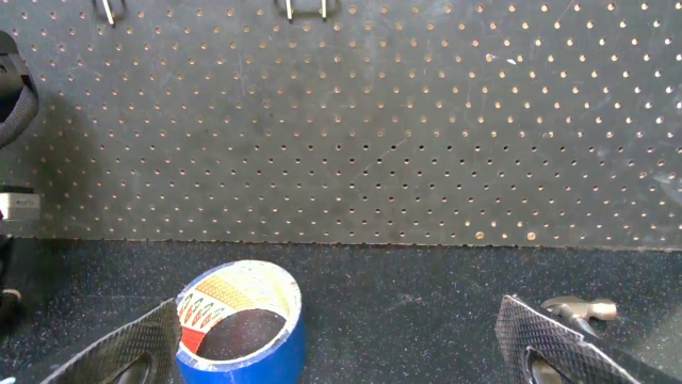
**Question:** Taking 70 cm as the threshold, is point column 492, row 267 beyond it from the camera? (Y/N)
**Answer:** N

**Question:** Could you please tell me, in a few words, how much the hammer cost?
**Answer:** Can't tell from the photo.

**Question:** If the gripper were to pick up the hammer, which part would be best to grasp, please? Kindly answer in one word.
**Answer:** Handle

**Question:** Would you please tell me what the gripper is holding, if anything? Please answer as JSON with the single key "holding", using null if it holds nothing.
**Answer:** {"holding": null}

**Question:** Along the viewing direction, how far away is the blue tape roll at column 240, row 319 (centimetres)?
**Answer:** The depth of the blue tape roll at column 240, row 319 is 28.4 cm.

